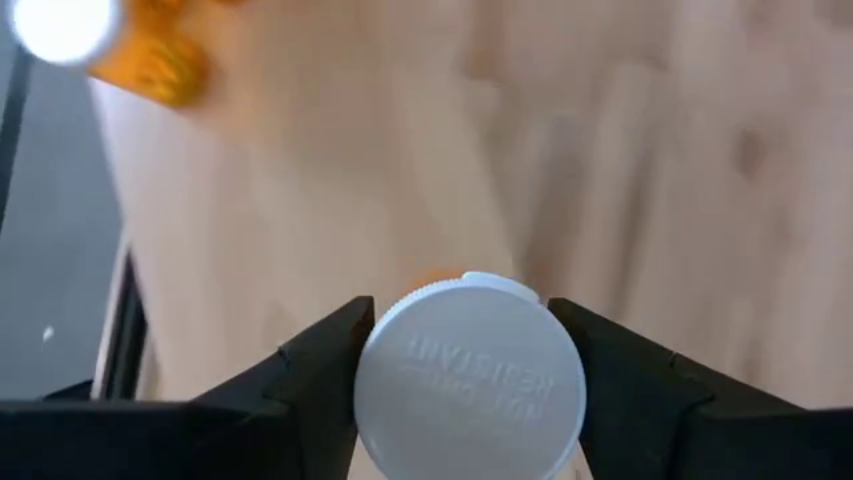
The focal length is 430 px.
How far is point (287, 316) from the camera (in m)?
0.23
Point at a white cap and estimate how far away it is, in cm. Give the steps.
Location: (472, 384)
Endpoints: (356, 376), (583, 376)
Size in pixels = 583 - 356 = 227 px
Physical size ≈ 4.1 cm
Depth = focal length · physical size / size in pixels = 430 · 4.1 / 227 = 7.8 cm
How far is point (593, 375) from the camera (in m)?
0.08
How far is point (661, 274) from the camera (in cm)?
23.0
